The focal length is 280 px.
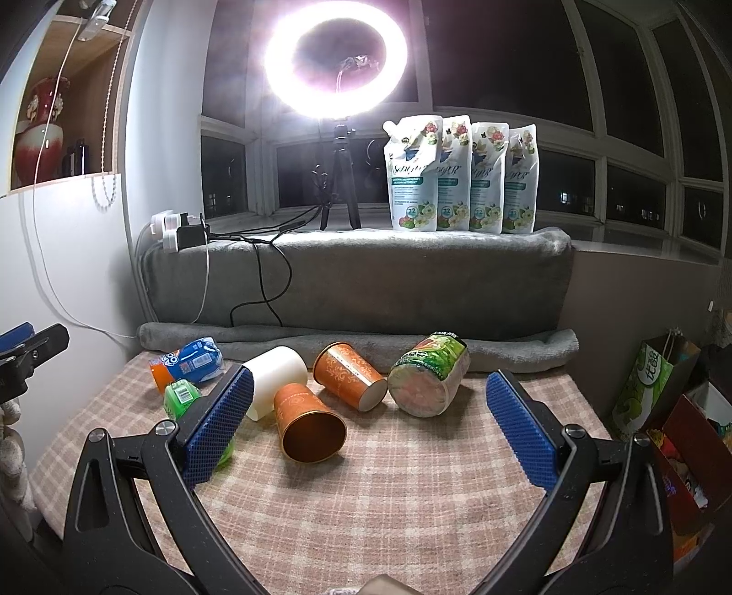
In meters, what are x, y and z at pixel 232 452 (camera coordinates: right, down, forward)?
(-0.156, 0.188, 0.258)

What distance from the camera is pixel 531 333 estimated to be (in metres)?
0.42

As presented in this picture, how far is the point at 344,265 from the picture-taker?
417mm

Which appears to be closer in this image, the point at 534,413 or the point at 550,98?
the point at 534,413

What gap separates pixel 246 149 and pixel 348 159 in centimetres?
82.7

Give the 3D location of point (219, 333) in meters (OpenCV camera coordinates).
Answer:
(-0.264, 0.079, 0.449)

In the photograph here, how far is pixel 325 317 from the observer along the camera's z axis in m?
0.45

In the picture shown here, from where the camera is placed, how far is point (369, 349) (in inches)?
16.20

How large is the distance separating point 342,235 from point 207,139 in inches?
28.99

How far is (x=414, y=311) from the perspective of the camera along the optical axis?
1.406 feet

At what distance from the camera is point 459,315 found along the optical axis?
423 millimetres

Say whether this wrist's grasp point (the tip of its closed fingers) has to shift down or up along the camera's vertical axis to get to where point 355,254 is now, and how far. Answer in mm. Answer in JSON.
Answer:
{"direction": "up", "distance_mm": 88}

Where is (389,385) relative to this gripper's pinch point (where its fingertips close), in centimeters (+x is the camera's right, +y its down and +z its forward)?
(2.5, 8.2, 20.4)

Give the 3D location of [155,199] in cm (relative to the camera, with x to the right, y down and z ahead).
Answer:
(-52.4, -22.2, 52.5)

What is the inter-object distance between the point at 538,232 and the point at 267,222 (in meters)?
1.00

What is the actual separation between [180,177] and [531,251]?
2.745ft

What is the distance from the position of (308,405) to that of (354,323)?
0.20 meters

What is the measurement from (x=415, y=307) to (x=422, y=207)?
0.603 feet

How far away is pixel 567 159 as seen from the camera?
0.94 metres

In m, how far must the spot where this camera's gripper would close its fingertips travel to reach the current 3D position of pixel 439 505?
0.19

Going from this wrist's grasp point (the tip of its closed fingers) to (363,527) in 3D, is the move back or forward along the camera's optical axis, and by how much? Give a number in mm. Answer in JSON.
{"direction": "forward", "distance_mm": 56}

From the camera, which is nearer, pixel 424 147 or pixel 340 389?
pixel 340 389

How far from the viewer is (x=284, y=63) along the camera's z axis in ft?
1.28

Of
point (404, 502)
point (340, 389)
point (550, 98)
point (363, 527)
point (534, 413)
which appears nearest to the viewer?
point (534, 413)

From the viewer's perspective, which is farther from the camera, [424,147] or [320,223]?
[320,223]

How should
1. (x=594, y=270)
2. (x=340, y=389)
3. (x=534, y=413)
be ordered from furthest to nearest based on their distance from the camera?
(x=594, y=270), (x=340, y=389), (x=534, y=413)

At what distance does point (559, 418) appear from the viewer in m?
0.28
